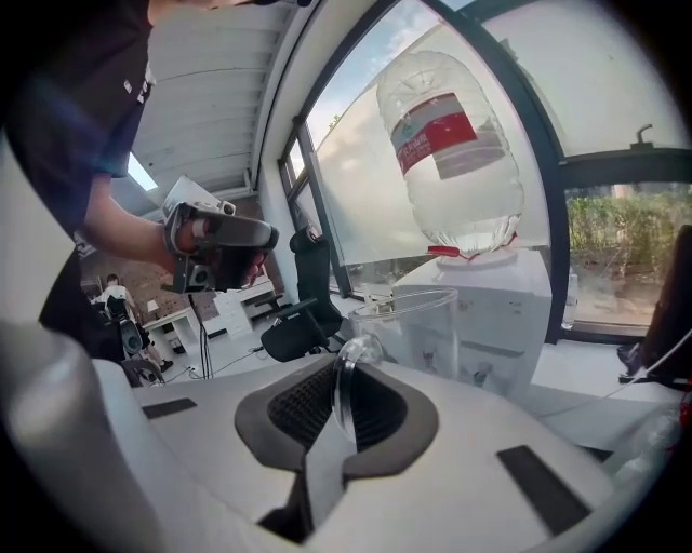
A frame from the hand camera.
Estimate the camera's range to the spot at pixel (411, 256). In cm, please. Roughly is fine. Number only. 107
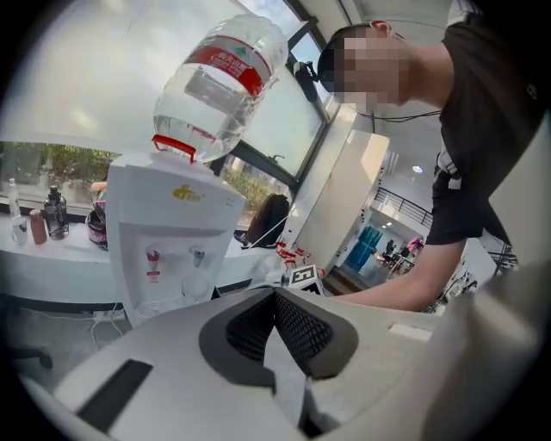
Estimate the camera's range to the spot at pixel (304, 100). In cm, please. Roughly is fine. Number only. 91
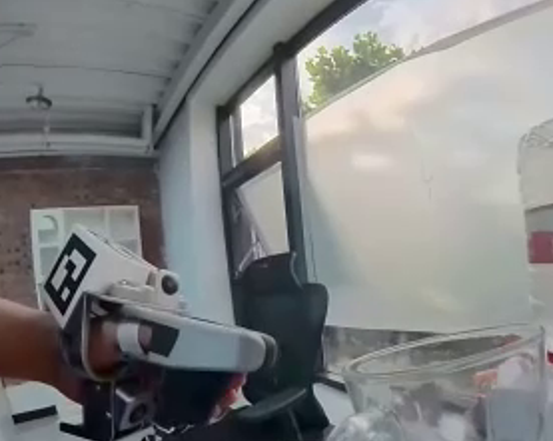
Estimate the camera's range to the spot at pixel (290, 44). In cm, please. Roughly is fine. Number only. 200
